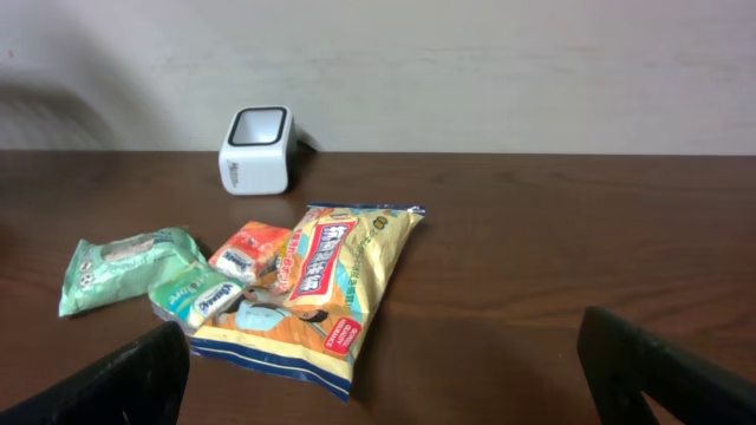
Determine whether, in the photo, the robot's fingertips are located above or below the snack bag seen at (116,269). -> below
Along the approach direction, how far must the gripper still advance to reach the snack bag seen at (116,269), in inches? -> about 8.1 in
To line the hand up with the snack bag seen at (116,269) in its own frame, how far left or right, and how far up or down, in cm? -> left: 22.6 cm; down: 11.3 cm
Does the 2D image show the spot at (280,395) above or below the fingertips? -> below
